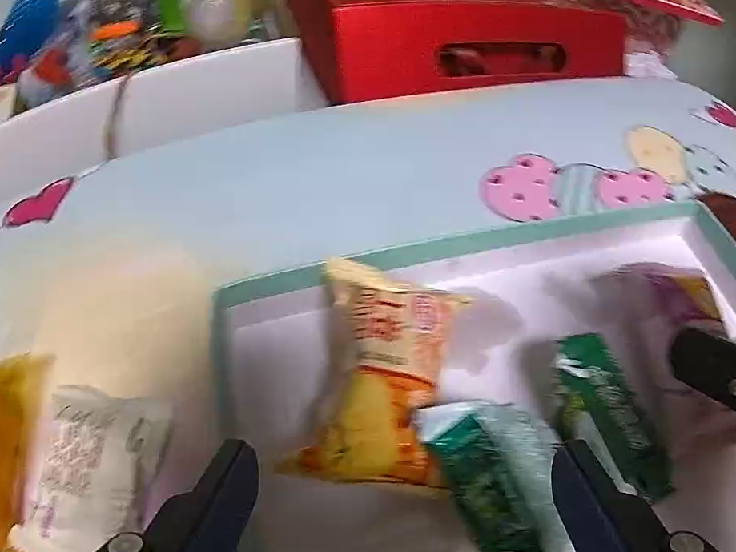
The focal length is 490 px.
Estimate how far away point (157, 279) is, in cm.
23.7
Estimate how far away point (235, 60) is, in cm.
30.5
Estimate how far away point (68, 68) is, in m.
0.366
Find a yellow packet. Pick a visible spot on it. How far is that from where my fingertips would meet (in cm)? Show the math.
Where the fingertips would meet: at (400, 448), depth ≈ 13.1 cm
Yellow packet: at (401, 323), depth ≈ 18.5 cm
Forward = object depth − fingertip depth = 18.5 − 13.1 = 5.4 cm
Right of the fingertips ≈ 0.0 cm
Down from the fingertips ≈ -3.4 cm
Straight-line distance = √(forward² + right² + down²) = √(5.4² + 0.0² + (-3.4)²) = 6.4 cm
